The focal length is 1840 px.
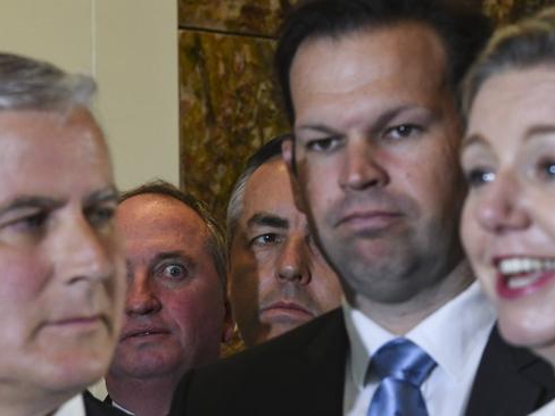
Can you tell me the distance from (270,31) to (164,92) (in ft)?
1.36

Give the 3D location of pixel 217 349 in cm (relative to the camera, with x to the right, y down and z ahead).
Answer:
(-14, 33, 425)

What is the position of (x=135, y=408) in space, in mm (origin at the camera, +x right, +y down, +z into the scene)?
(-314, 446, 4093)

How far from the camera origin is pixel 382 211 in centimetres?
304

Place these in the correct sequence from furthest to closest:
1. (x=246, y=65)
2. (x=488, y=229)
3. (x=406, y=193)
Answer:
(x=246, y=65) > (x=406, y=193) > (x=488, y=229)

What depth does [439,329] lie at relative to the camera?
10.2 ft

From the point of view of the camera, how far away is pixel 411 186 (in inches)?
121

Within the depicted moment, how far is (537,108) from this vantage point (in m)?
2.60

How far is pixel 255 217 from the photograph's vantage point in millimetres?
4219

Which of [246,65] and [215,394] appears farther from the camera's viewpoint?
[246,65]

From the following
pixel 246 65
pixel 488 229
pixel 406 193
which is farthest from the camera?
pixel 246 65

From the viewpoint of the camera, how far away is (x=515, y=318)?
258 cm

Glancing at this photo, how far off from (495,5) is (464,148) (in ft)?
11.4

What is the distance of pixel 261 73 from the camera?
18.9 ft

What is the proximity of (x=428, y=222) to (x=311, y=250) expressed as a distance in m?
1.05

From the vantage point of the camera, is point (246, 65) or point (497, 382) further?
point (246, 65)

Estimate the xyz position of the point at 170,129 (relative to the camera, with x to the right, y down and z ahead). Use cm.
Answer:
(-33, -24, 559)

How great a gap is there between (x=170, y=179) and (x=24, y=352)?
2.95m

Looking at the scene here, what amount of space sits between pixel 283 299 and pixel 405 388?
40.5 inches

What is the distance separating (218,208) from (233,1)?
0.64 meters

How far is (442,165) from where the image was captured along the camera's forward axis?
122 inches

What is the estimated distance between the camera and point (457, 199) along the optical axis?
313cm

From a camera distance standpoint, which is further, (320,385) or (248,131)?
(248,131)
